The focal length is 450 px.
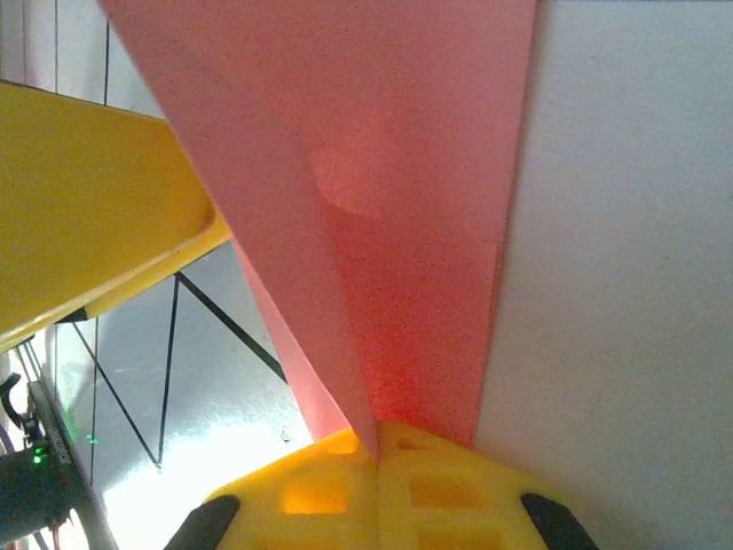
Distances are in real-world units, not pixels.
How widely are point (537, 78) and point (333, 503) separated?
0.076 m

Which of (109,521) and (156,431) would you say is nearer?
(156,431)

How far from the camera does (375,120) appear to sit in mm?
85

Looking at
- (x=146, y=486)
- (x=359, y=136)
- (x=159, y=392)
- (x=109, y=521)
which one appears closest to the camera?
(x=359, y=136)

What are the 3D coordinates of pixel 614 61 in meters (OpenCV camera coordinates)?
(0.036, -0.032, 0.065)

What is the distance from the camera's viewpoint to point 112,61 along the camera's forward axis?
21.3 cm

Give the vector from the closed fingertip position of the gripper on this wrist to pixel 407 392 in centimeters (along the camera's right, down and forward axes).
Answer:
(0.6, -1.1, 0.1)

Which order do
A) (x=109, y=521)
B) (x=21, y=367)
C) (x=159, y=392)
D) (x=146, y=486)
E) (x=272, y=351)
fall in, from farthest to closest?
(x=21, y=367) > (x=109, y=521) > (x=146, y=486) > (x=159, y=392) > (x=272, y=351)

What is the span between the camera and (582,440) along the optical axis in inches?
2.88

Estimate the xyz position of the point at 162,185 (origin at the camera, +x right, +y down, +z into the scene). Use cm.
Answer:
(-2.8, -1.3, 6.1)

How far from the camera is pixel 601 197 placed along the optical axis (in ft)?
0.224

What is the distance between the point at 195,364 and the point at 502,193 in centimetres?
14.0

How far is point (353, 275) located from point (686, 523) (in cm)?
6.7

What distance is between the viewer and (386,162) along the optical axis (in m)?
0.086

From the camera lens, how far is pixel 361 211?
0.090m

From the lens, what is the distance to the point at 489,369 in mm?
84

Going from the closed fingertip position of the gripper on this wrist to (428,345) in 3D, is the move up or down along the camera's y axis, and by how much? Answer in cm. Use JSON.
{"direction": "up", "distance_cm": 2.1}

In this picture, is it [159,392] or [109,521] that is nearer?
[159,392]

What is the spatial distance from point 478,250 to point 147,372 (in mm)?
187

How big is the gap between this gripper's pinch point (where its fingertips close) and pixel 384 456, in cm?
1.9

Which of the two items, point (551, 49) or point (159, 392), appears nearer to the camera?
point (551, 49)

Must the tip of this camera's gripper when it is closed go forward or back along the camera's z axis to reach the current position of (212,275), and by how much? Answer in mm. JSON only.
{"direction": "forward", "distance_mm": 66}

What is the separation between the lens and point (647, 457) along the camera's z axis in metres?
0.067

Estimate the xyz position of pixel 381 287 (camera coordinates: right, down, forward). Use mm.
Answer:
(3, 1, 92)

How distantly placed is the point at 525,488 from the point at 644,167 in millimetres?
49

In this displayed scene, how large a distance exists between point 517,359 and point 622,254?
25 mm

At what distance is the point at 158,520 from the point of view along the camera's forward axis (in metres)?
0.218
